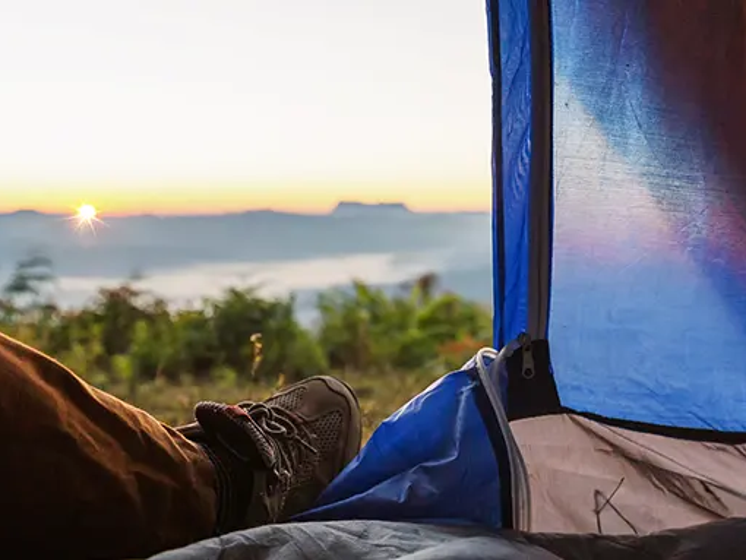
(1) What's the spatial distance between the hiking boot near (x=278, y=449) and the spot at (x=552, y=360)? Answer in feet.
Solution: ~1.3 feet
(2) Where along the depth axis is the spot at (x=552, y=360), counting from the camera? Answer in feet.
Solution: ~7.4 feet
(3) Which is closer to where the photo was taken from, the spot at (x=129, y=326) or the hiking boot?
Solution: the hiking boot
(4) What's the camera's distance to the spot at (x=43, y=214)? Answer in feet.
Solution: ~9.9 feet
